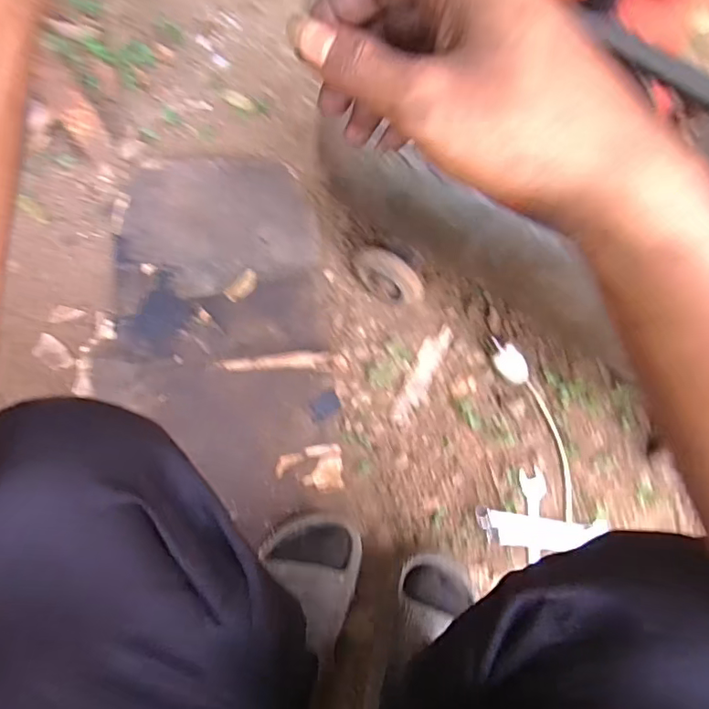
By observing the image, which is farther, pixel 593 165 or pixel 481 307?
pixel 481 307

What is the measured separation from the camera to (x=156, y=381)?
64.5 centimetres

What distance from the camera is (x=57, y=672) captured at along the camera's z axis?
0.202 m

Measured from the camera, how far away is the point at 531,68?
0.536 feet

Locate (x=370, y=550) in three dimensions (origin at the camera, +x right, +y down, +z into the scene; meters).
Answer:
(0.019, 0.236, 0.635)

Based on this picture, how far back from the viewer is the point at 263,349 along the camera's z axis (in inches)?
26.01

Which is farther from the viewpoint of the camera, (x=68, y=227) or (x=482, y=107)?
(x=68, y=227)

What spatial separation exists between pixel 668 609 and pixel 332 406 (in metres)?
0.463

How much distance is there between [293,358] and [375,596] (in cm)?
30.0

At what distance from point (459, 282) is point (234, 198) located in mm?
315

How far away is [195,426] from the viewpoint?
25.34 inches

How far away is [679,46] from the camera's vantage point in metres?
0.741

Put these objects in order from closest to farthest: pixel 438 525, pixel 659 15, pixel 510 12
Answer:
pixel 510 12, pixel 438 525, pixel 659 15

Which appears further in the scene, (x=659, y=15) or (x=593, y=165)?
(x=659, y=15)

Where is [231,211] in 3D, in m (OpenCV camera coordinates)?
(-0.161, -0.187, 0.693)

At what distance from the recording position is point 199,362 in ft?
2.126

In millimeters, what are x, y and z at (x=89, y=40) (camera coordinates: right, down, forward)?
(-352, -417, 703)

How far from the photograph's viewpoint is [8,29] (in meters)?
0.138

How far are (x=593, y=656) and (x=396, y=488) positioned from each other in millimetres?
408

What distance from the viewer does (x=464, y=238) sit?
496mm

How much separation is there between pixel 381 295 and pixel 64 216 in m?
0.423

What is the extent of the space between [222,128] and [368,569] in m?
0.599

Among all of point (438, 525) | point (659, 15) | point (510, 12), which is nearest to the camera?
point (510, 12)
